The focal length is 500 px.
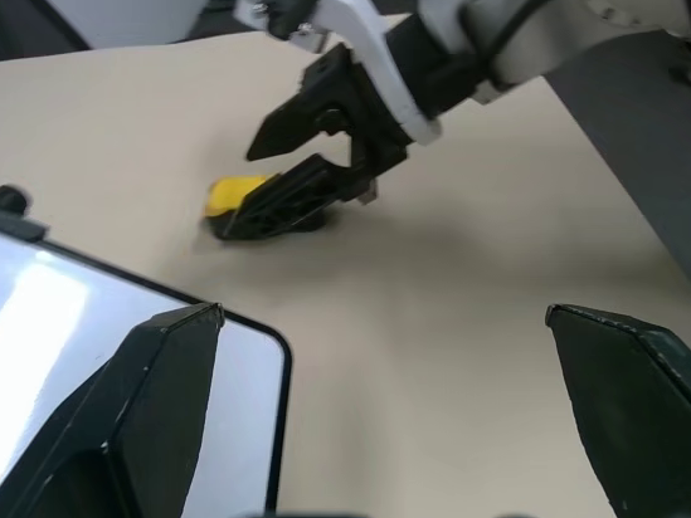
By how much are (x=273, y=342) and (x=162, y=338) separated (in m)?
0.133

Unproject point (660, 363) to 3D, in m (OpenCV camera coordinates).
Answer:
(0.045, 0.015, 0.069)

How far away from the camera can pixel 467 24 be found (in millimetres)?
221

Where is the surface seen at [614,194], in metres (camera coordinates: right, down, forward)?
(0.169, -0.041, 0.311)

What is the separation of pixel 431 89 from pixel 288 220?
10.5 cm

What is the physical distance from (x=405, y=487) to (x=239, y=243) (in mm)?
183

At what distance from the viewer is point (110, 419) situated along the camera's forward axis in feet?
0.196

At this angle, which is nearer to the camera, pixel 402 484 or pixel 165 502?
pixel 165 502

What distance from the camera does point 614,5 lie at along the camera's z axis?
210mm

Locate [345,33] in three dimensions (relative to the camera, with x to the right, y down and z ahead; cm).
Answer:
(0.0, -10.0, 22.2)

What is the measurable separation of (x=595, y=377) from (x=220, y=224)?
264 millimetres

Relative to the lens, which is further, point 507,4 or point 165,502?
point 507,4

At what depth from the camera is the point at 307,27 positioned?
0.229 meters

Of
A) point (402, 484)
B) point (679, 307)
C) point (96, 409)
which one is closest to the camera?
point (96, 409)

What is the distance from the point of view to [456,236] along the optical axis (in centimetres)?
29.3

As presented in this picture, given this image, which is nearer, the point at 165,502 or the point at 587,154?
the point at 165,502

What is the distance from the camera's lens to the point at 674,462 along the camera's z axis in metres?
0.066

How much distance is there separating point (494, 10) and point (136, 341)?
0.208 metres

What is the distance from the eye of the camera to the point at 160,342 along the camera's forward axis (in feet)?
0.238

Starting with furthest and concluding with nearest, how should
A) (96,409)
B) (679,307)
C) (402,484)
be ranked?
1. (679,307)
2. (402,484)
3. (96,409)

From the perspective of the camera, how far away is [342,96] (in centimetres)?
24.6

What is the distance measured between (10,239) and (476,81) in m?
0.203

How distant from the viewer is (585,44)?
0.736ft
